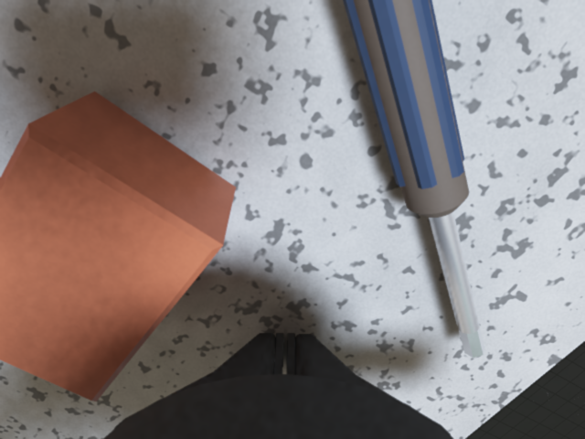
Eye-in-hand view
1. Who is nearer to the camera, point x=251, y=39 or point x=78, y=422? Reply in plain English.
Point x=251, y=39, I think.
2. Of the two, point x=340, y=417 and the block at x=99, y=240, which is closest to the camera? Reply in plain English.
Point x=340, y=417, I think.
3. Checking: how far is the screwdriver at x=420, y=131 from my camera right now (millimetres)? Reply in plain English.
It's 88 millimeters away.
4. Pick the farther one: point x=398, y=89 or point x=578, y=144. Reply in plain English.
Point x=578, y=144 is the farther one.
5. I want to know how far point x=175, y=165 is from the camera. Answer in millimetres. Reply in plain English.
94 millimeters.
6. Where along the depth axis is point x=270, y=101, counting from the camera (millimetres)? Reply in plain English.
Approximately 99 millimeters.
